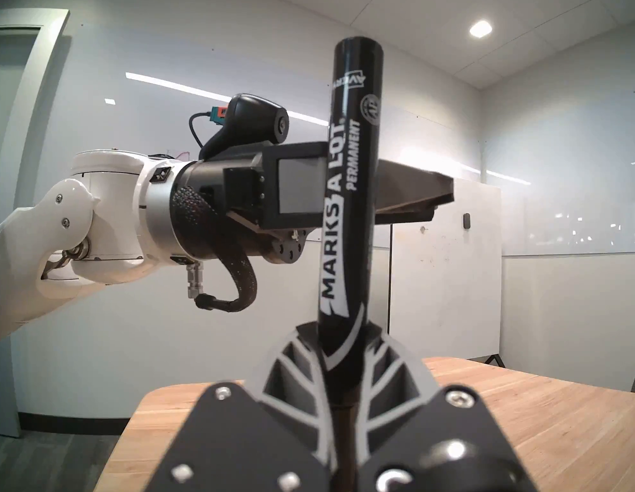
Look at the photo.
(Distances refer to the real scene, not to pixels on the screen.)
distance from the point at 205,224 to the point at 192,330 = 1.87 m
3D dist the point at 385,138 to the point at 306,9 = 1.20 m
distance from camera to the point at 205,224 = 0.17 m
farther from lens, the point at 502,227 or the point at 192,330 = the point at 502,227
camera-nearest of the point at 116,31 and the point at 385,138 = the point at 116,31
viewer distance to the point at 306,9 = 2.26 m
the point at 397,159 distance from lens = 2.54 m
